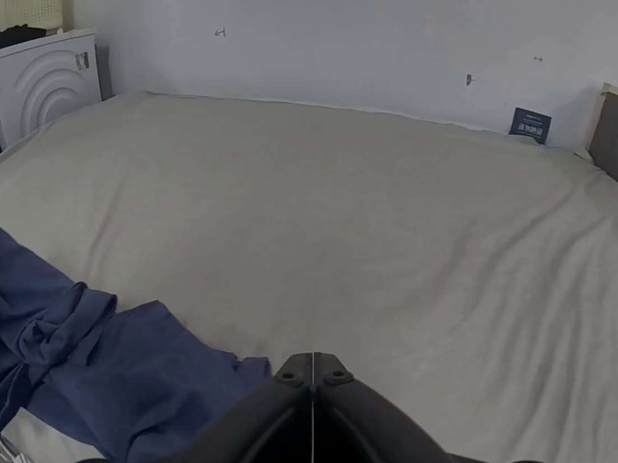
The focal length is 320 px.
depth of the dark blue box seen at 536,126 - 105.7 centimetres
